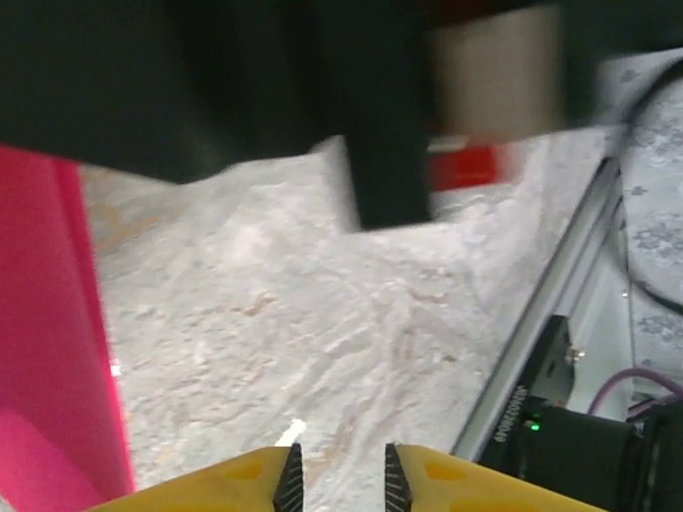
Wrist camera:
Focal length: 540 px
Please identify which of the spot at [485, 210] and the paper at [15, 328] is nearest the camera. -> The paper at [15, 328]
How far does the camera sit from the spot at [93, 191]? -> Around 12 cm
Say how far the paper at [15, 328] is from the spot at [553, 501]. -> Around 10 cm
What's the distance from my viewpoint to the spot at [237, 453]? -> Around 16 cm
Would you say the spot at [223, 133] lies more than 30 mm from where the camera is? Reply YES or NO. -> YES
